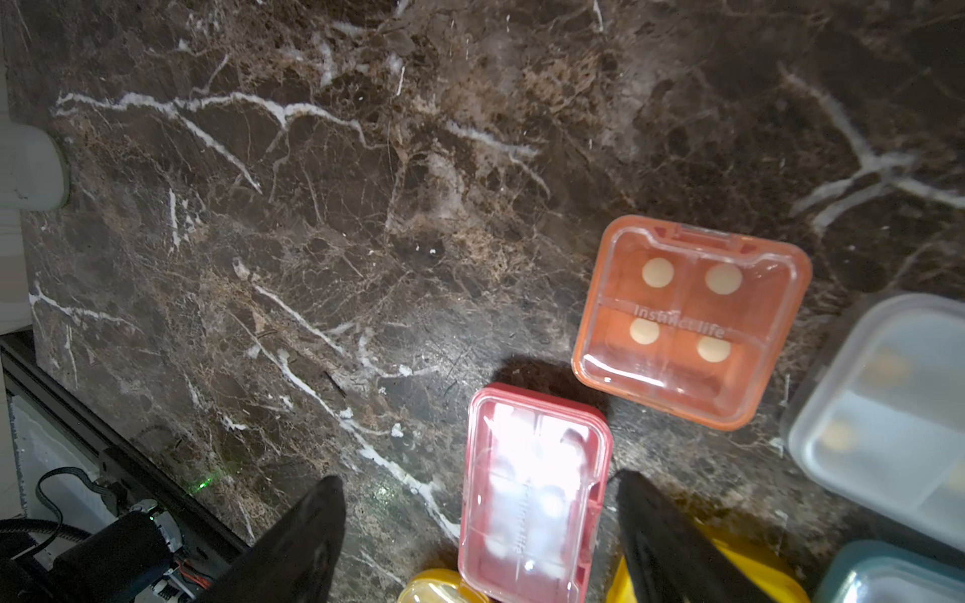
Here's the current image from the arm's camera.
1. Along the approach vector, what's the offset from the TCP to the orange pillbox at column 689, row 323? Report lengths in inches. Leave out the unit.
2.1
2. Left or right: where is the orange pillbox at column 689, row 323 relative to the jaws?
right
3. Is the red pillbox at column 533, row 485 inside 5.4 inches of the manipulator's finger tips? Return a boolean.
True
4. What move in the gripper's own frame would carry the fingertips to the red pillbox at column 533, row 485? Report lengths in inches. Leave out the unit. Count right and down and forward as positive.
1.0, 2.5, 1.9
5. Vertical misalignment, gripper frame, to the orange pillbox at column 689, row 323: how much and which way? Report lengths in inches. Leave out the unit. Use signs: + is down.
-0.8
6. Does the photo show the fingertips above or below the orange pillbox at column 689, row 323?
Below
